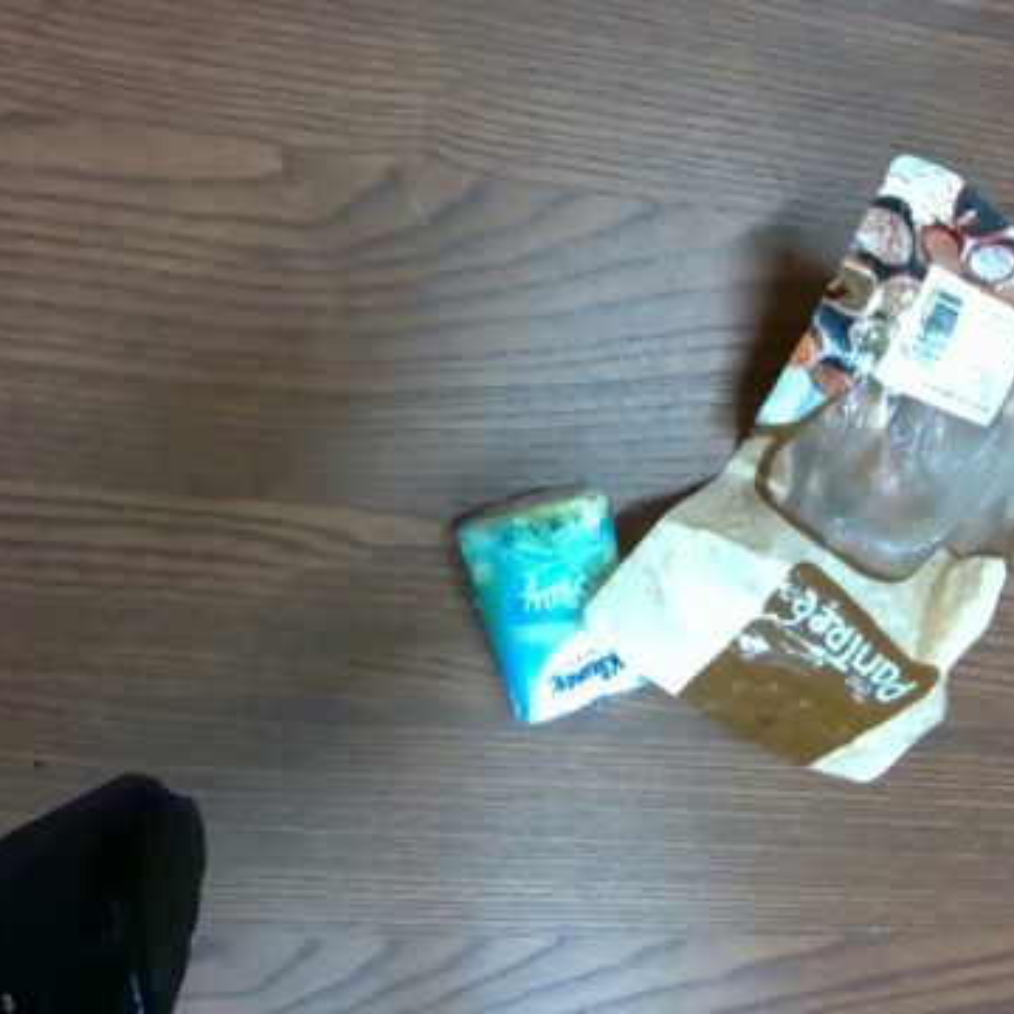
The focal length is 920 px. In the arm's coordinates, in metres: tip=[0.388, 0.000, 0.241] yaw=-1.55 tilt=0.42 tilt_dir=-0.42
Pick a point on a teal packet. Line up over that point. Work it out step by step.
Teal packet: at (536, 539)
Going straight down, the gripper lands at: (500, 563)
Offset right in the picture ≈ 0.012 m
Offset up in the picture ≈ 0.009 m
Picture right, in the arm's axes = (cos(yaw), sin(yaw)) = (cos(-1.55), sin(-1.55)) = (0.021, -1.000)
Picture up, in the arm's axes = (-sin(yaw), cos(yaw)) = (1.000, 0.021)
Move = offset right * picture right + offset up * picture up = 0.012 * (0.021, -1.000) + 0.009 * (1.000, 0.021) = (0.009, -0.012) m
Goal = tip + move = (0.388, 0.000) + (0.009, -0.012) = (0.397, -0.012) m
Distance to move = sqrt(0.009^2 + (-0.012)^2) = 0.015 m
Lined up already (within 0.02 m)? 0.015 < 0.02, so yes
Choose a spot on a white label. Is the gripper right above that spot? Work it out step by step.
White label: at (947, 364)
Going straight down, the gripper lands at: (500, 563)
Offset right in the picture ≈ 0.141 m
Offset up in the picture ≈ 0.068 m
Picture right, in the arm's axes = (cos(yaw), sin(yaw)) = (cos(-1.55), sin(-1.55)) = (0.021, -1.000)
Picture up, in the arm's axes = (-sin(yaw), cos(yaw)) = (1.000, 0.021)
Move = offset right * picture right + offset up * picture up = 0.141 * (0.021, -1.000) + 0.068 * (1.000, 0.021) = (0.071, -0.140) m
Goal = tip + move = (0.388, 0.000) + (0.071, -0.140) = (0.459, -0.140) m
Distance to move = sqrt(0.071^2 + (-0.140)^2) = 0.157 m
Lined up (within 0.02 m)? 0.157 >= 0.02, so no
